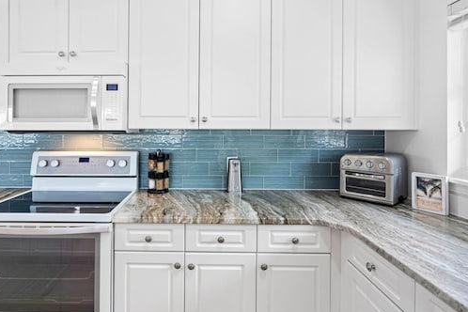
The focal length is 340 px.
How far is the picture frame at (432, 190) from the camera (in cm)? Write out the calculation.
Edge pixels: (430, 173), (430, 212)
Physical span ≈ 20.7 cm
Apparent span = 212 - 173 = 39 px
Distance = focal length * physical span / apparent span = 340 * 20.7 / 39 = 180.5 cm
